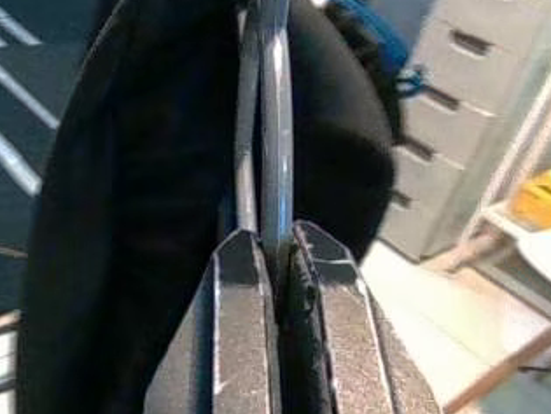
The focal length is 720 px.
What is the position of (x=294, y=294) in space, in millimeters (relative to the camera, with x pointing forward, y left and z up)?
(90, -2, -11)

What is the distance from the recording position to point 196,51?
14.9cm

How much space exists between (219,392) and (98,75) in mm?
97

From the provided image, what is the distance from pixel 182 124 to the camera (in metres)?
0.153

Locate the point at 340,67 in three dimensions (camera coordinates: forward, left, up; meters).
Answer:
(0.148, -0.013, 0.030)

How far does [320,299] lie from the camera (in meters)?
0.083

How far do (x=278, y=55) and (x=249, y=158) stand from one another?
0.019m

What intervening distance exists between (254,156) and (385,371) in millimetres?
63

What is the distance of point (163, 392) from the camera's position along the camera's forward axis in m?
0.075

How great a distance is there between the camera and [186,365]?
7.6cm

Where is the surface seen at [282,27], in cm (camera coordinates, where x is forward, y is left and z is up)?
(12.1, -0.1, 3.1)

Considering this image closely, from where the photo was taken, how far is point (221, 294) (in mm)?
81

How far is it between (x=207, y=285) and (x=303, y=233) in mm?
21

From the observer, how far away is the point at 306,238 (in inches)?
3.82

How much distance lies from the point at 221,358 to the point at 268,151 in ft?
0.146

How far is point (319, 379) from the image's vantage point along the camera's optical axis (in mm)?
75

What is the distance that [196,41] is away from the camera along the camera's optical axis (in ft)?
0.485
